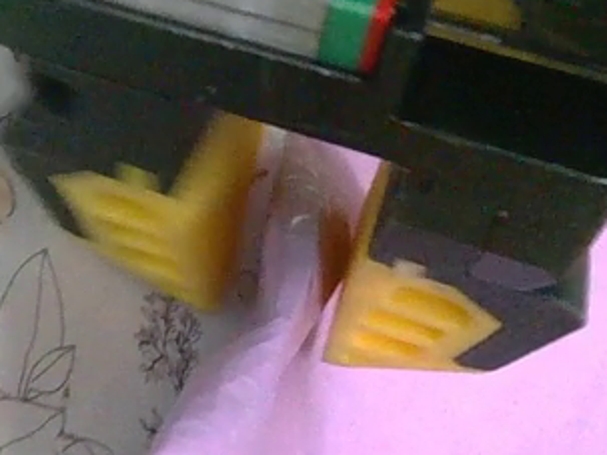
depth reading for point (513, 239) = 8 centimetres
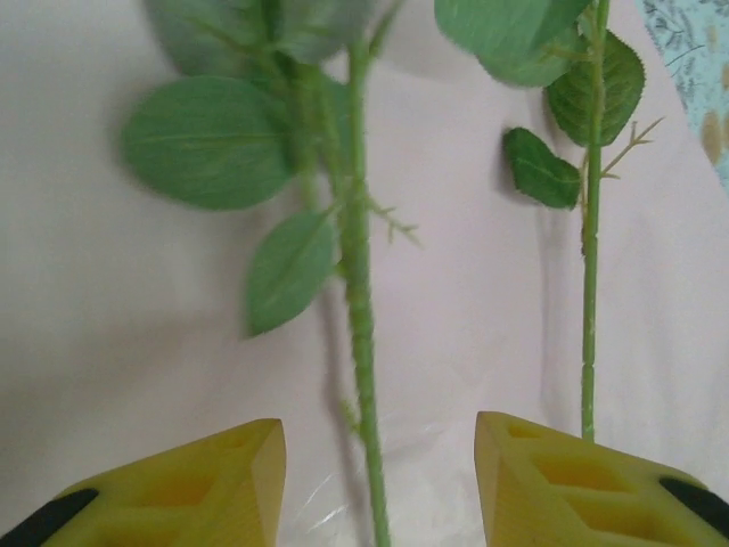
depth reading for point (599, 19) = 18 centimetres
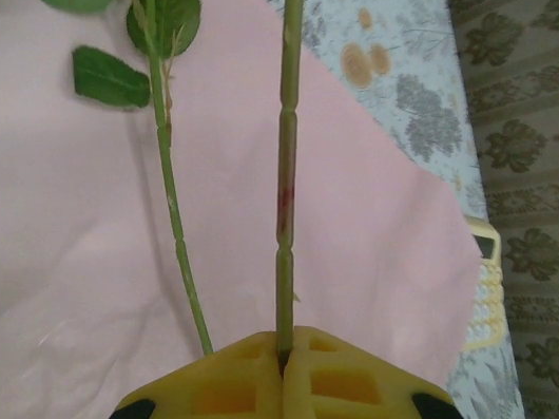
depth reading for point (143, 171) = 21 centimetres
